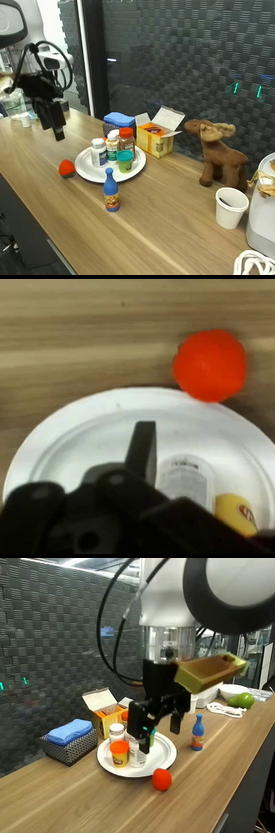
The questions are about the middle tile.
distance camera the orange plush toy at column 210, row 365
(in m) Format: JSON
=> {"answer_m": 0.244}
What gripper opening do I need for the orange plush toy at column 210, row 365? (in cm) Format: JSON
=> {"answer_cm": 4.5}
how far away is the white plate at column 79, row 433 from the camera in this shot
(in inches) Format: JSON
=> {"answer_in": 12.0}
